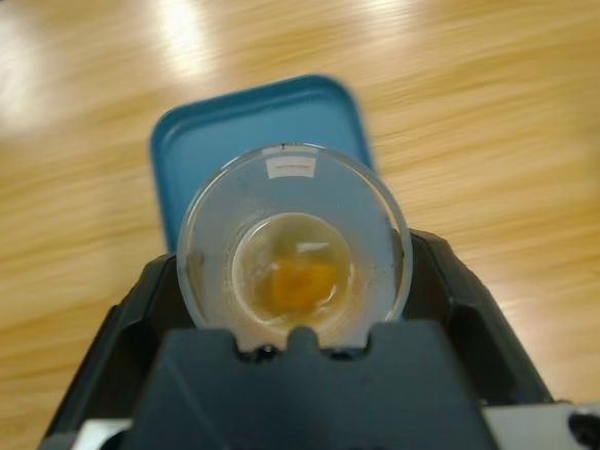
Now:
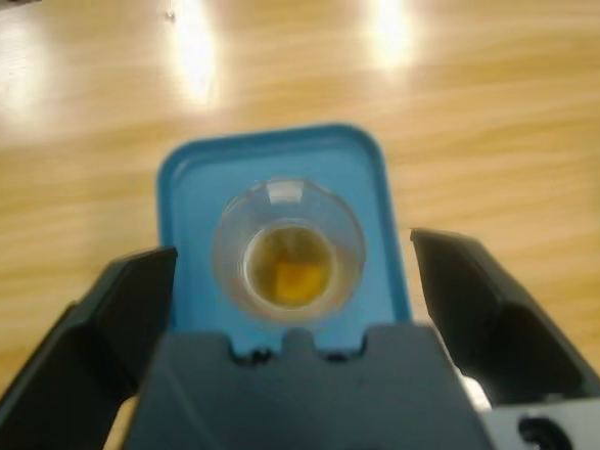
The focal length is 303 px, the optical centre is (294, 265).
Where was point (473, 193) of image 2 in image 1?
[455, 135]
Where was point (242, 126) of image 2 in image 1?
[226, 90]
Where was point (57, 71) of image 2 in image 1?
[49, 56]
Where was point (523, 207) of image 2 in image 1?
[506, 143]
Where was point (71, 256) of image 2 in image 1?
[80, 228]
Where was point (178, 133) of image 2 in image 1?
[166, 103]
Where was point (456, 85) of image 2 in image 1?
[434, 28]
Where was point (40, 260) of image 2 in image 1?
[53, 234]
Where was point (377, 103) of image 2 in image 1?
[356, 54]
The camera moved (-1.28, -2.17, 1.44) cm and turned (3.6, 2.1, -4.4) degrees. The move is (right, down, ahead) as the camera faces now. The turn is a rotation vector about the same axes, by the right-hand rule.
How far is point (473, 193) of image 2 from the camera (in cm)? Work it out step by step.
In image 1: (455, 135)
Lens distortion: small
Without the rotation = (455, 135) rotated by (-3.6, -2.1, 4.4) degrees = (446, 171)
Disparity in x = 446 − 473 = -27 px
Pixels from centre = 446 − 294 = 152 px
Depth = (focal length × move right − pixels from centre × move ahead) ÷ disparity = (303 × (-1.28) − 152 × 1.44) ÷ (-27) = (-387.84 − 218.88) ÷ (-27) = -606.72 ÷ (-27) = 22.5 cm
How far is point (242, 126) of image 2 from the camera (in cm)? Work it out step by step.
In image 1: (226, 90)
Lens distortion: small
Without the rotation = (226, 90) rotated by (-3.6, -2.1, 4.4) degrees = (229, 108)
Disparity in y = 108 − 126 = -18 px
Pixels from centre = 108 − 265 = -157 px
Depth = (focal length × move down − pixels from centre × move ahead) ÷ disparity = (303 × (-2.17) − (-157) × 1.44) ÷ (-18) = (-657.51 − (-226.08)) ÷ (-18) = -431.43 ÷ (-18) = 24.0 cm
